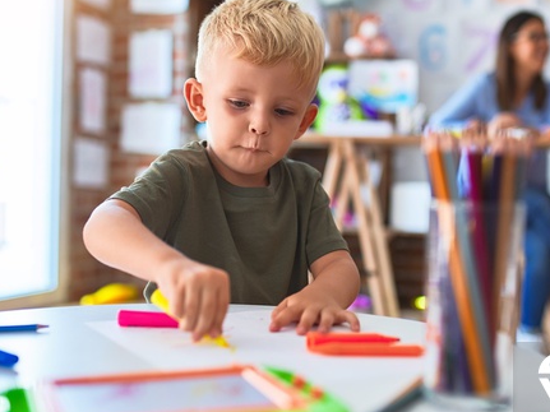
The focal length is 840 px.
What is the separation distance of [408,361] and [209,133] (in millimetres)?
575

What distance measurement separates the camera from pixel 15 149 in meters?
3.45

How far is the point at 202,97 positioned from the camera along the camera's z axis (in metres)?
1.11

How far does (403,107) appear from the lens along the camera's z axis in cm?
393

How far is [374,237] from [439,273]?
2676 millimetres

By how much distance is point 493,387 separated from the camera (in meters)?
0.50

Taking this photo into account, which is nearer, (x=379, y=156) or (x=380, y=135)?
(x=380, y=135)

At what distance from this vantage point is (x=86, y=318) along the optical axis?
813mm

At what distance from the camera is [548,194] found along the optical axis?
9.02 feet

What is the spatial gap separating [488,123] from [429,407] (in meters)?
2.40

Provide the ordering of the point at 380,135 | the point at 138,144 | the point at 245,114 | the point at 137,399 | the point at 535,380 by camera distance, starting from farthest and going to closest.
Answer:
the point at 138,144 > the point at 380,135 > the point at 245,114 > the point at 535,380 > the point at 137,399

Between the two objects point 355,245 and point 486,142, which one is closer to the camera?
point 486,142

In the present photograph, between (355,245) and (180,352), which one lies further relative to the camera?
(355,245)

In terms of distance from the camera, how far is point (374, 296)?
2851mm

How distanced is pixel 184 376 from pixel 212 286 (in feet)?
0.33

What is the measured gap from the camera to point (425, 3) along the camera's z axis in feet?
13.3

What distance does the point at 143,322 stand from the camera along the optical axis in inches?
29.9

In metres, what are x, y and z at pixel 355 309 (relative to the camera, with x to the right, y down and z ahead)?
(0.32, 0.41, 3.33)

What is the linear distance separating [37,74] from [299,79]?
2.76 meters

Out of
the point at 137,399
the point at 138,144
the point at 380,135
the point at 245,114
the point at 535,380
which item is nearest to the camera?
the point at 137,399

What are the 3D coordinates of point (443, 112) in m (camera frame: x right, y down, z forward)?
(0.59, -0.33, 2.92)

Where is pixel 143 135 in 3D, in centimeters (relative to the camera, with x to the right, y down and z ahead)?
(-61, -33, 392)

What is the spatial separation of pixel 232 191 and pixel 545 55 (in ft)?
6.84
